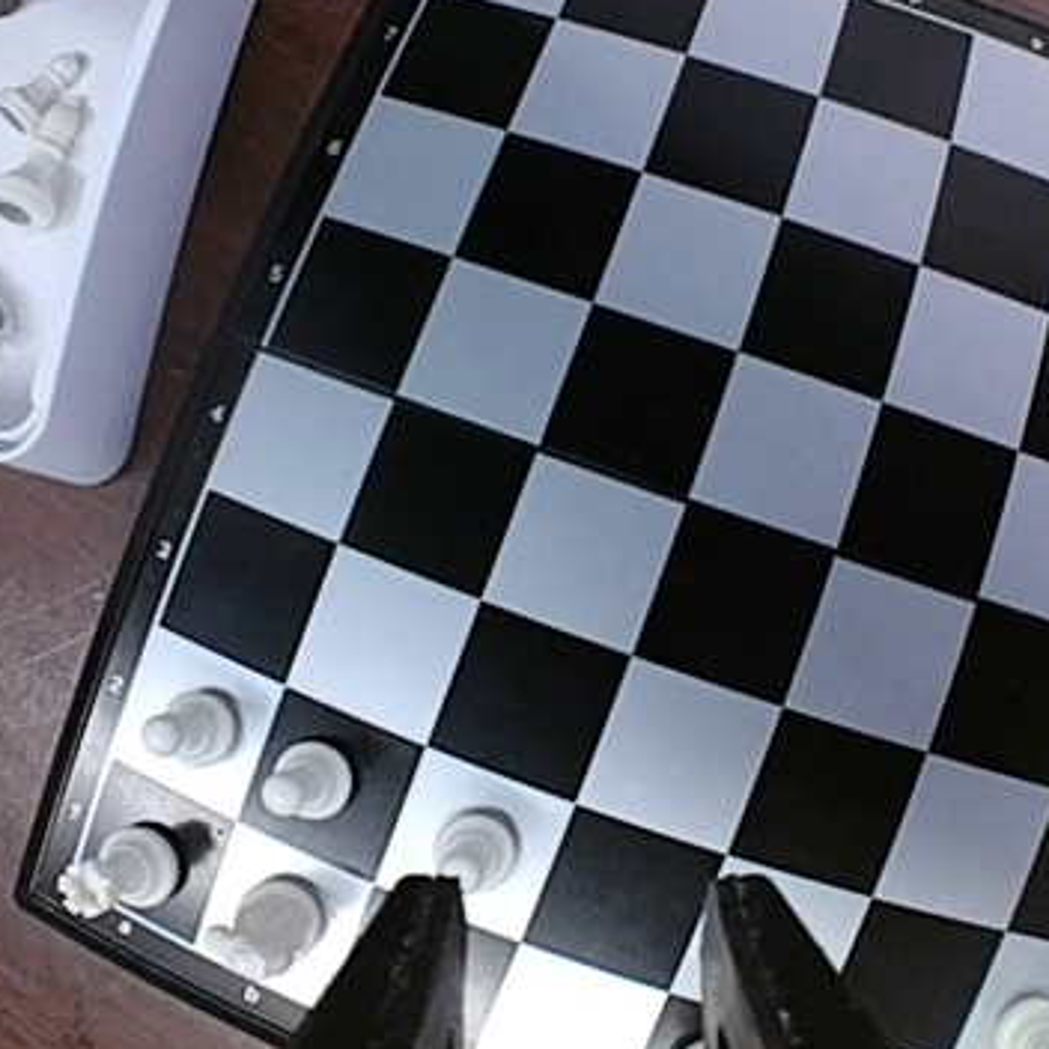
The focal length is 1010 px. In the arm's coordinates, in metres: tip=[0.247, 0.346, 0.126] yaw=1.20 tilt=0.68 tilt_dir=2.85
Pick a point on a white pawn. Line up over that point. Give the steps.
White pawn: at (308, 788)
Going straight down, the gripper lands at: (615, 794)
Error right in the image ≈ -0.060 m
Error up in the image ≈ 0.002 m
Image right, in the arm's axes = (cos(yaw), sin(yaw)) = (cos(1.20), sin(1.20)) = (0.362, 0.932)
Image up, in the arm's axes = (-sin(yaw), cos(yaw)) = (-0.932, 0.362)
Move = error right × image right + error up × image up = -0.060 × (0.362, 0.932) + 0.002 × (-0.932, 0.362) = (-0.024, -0.055) m
New position = tip + move = (0.247, 0.346) + (-0.024, -0.055) = (0.223, 0.291) m
Distance to move = √((-0.024)² + (-0.055)²) = 0.060 m
Already lined up (within 0.02 m)? 0.060 ≥ 0.02, so no
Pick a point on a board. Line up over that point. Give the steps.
Board: at (794, 424)
Going straight down, the gripper lands at: (615, 794)
Error right in the image ≈ 0.037 m
Error up in the image ≈ 0.072 m
Image right, in the arm's axes = (cos(yaw), sin(yaw)) = (cos(1.20), sin(1.20)) = (0.362, 0.932)
Image up, in the arm's axes = (-sin(yaw), cos(yaw)) = (-0.932, 0.362)
Move = error right × image right + error up × image up = 0.037 × (0.362, 0.932) + 0.072 × (-0.932, 0.362) = (-0.054, 0.061) m
New position = tip + move = (0.247, 0.346) + (-0.054, 0.061) = (0.193, 0.407) m
Distance to move = √((-0.054)² + 0.061²) = 0.081 m
Already lined up (within 0.02 m)? 0.081 ≥ 0.02, so no
